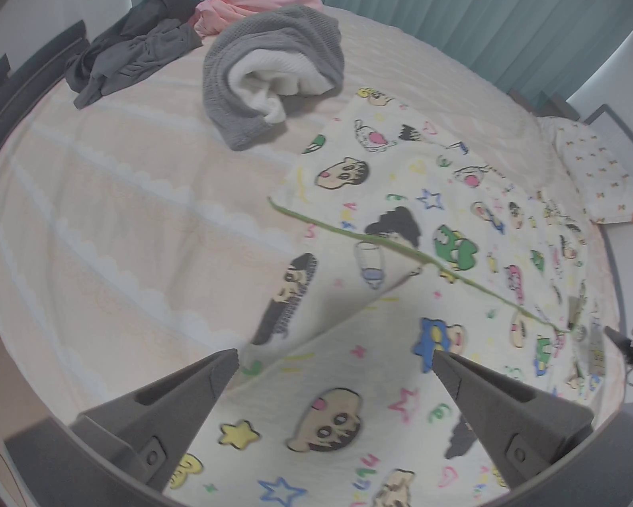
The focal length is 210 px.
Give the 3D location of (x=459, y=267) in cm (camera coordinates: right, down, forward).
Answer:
(12.4, 1.2, 15.4)

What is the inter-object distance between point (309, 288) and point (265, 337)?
0.136ft

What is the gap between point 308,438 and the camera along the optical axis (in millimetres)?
98

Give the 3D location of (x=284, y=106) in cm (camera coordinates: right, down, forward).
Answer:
(-3.9, -16.7, 20.4)

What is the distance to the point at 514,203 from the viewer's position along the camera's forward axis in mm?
219

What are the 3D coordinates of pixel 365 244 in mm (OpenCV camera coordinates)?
(38, -7, 156)

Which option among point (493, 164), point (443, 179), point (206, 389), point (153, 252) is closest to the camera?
point (206, 389)

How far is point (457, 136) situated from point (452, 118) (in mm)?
61

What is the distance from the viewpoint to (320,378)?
0.353ft

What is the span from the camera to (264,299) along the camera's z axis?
0.428ft

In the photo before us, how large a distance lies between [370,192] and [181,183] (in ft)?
0.54

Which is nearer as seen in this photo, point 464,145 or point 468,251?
point 468,251

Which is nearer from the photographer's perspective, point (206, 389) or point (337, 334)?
point (206, 389)

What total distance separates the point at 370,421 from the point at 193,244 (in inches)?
6.57

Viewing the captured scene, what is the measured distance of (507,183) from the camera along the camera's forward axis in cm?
22.7

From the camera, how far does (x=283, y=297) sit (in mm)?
131

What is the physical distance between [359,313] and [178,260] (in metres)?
0.13

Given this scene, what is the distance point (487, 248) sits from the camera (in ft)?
0.56

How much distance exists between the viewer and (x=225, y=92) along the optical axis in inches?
5.53

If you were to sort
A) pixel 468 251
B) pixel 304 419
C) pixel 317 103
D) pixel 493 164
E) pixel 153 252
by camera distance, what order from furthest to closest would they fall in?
pixel 493 164
pixel 317 103
pixel 468 251
pixel 153 252
pixel 304 419

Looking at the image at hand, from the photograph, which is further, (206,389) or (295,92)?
(295,92)

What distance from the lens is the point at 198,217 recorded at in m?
0.14

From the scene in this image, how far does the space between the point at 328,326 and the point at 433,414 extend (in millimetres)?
104
